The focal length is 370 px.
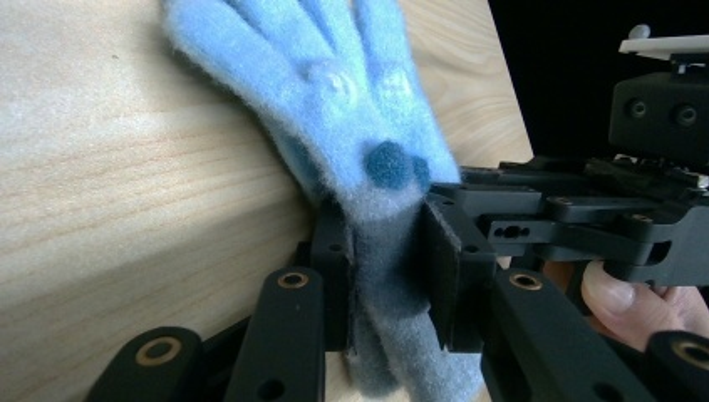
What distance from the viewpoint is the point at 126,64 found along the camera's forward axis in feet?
0.239

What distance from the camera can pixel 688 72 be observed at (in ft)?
0.484

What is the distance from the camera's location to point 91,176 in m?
0.064

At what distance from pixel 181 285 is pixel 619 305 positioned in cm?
14.4

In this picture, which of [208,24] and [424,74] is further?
[424,74]

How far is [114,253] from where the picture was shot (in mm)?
64

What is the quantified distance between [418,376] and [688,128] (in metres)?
0.141

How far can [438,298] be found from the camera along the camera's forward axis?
81 mm

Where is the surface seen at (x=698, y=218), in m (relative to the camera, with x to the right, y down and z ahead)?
(0.110, 0.006, 0.115)

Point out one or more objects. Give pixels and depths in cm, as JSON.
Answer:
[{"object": "blue plush toy", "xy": [352, 126], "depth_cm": 9.8}]

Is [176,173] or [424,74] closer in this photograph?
[176,173]

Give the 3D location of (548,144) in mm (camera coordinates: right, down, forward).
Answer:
(250, -72, 466)

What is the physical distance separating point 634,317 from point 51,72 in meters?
0.180

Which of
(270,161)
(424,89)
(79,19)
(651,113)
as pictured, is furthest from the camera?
(424,89)

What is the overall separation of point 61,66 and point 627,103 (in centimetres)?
19.5

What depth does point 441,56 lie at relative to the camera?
0.221 meters

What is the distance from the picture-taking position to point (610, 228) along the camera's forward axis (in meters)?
0.116

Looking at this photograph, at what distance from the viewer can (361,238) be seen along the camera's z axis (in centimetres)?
9.5
